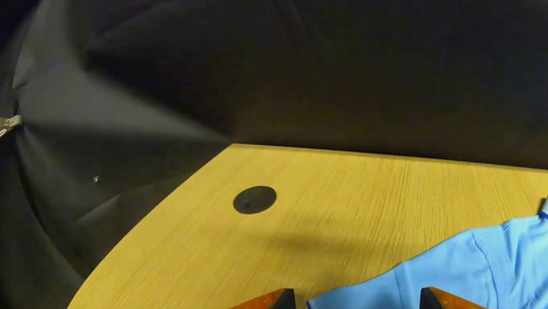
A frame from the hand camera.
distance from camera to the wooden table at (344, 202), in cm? 24.5 centimetres.
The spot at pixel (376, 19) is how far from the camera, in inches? 7.3 inches.
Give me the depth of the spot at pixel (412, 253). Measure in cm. 17.2 centimetres.
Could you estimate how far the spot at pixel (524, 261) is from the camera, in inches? 4.8 inches.
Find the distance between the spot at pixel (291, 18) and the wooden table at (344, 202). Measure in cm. 21.1 centimetres.
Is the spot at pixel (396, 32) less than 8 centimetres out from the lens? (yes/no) No.
